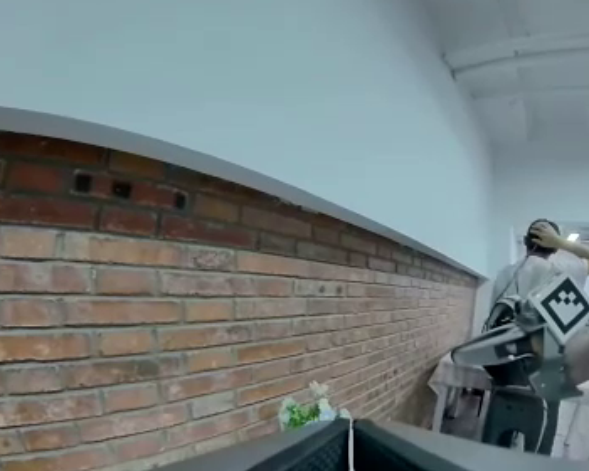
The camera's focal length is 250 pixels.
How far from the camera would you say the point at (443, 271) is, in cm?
Approximately 157.5 cm.

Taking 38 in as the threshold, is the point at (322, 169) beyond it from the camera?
No.

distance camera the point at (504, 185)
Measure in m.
Approximately 2.440 m.

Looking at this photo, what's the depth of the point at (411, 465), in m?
Approximately 0.051 m.

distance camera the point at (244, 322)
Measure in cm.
Approximately 61.6 cm.

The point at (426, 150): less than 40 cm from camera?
No.

